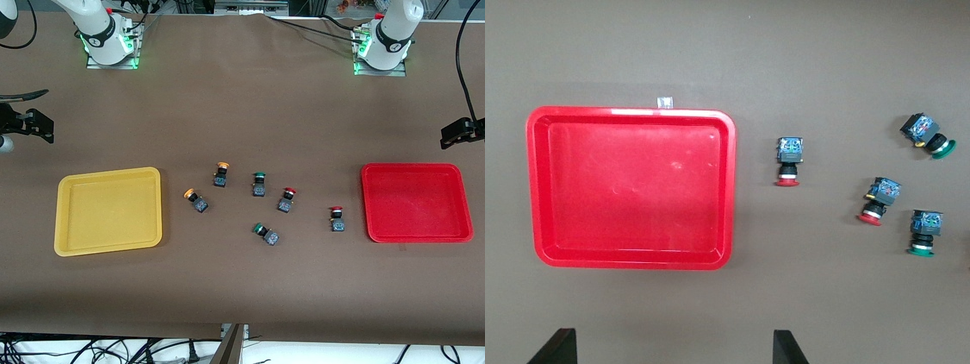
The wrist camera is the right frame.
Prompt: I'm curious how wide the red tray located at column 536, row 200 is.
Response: ~331 mm

